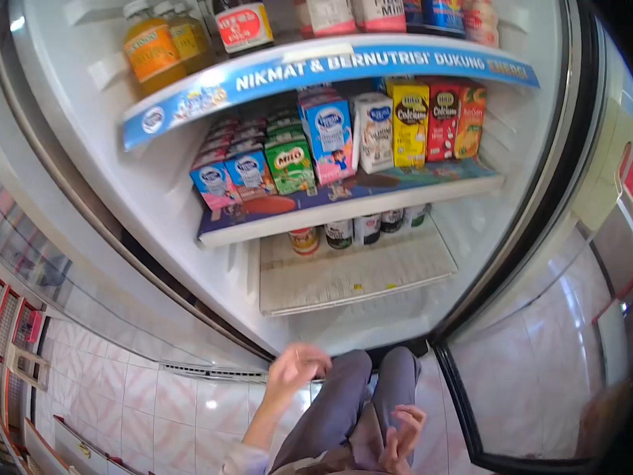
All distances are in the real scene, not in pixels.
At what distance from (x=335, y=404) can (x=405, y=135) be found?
55.5 cm

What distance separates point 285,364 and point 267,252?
1.140ft

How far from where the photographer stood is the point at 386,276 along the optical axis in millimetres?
522

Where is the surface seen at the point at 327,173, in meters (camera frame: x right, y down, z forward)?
(0.015, -0.084, 0.316)

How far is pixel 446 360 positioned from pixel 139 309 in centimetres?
86.2

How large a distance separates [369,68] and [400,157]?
0.624 ft

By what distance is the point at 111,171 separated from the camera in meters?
0.163

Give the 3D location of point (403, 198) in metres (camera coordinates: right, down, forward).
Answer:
(0.109, -0.048, 0.289)

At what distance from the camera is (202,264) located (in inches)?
12.42

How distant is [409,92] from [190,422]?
5.129 ft

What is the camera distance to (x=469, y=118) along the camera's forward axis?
0.908 ft

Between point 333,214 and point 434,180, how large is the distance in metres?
0.155

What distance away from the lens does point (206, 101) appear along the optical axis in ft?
0.494

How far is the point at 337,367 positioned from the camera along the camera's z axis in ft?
1.812

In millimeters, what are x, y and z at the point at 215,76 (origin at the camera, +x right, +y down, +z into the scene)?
(-76, -126, 147)

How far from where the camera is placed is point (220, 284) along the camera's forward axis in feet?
1.174

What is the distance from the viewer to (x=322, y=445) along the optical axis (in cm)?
40.0

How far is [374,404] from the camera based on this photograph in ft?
1.612
